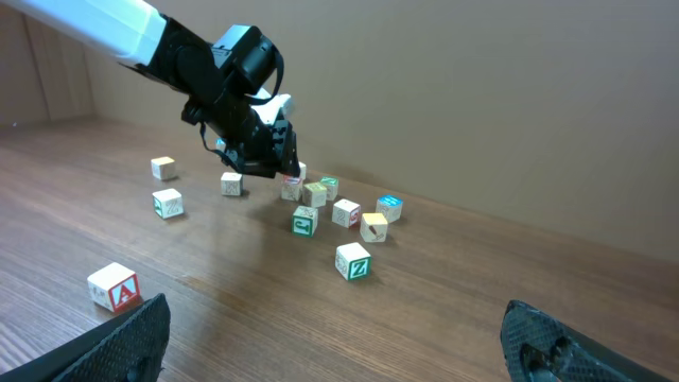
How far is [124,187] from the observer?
0.564 metres

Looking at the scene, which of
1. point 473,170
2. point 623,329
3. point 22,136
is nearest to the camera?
point 623,329

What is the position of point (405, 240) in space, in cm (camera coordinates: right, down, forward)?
(10.0, 7.2, 49.5)

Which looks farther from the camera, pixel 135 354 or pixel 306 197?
pixel 306 197

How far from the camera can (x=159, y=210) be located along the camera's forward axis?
487 millimetres

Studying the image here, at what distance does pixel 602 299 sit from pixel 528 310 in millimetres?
438

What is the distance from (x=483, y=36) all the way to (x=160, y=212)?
537 millimetres

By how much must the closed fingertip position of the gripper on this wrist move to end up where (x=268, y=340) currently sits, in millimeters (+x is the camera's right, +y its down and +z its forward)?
(-61, 102, 218)

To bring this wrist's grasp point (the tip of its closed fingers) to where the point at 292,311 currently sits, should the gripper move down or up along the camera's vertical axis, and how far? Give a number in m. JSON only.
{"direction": "down", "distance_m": 0.088}

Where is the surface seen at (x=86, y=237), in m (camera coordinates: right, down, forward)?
(-0.315, 0.060, 0.429)

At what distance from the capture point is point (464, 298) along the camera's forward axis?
1.281 ft

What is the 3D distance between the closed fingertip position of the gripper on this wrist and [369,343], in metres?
0.253

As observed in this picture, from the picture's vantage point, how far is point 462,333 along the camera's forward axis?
1.120ft

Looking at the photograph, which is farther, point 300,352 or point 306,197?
point 306,197

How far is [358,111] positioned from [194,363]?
0.480m

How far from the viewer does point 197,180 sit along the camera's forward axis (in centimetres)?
61.2

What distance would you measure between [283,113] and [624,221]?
539 millimetres

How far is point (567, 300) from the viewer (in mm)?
404

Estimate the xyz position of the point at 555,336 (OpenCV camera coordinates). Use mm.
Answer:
(47, 32, 73)

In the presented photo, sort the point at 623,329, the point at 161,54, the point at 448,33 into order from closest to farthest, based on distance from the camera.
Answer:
the point at 161,54
the point at 623,329
the point at 448,33

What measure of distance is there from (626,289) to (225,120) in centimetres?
54.3

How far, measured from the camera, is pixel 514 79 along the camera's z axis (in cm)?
51.3

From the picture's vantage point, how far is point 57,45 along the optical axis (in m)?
0.864

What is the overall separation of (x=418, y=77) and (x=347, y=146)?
0.599ft

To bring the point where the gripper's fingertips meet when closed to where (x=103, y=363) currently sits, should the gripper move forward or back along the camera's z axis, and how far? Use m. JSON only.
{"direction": "back", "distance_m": 0.026}

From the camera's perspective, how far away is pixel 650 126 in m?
0.465

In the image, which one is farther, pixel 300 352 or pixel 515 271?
pixel 515 271
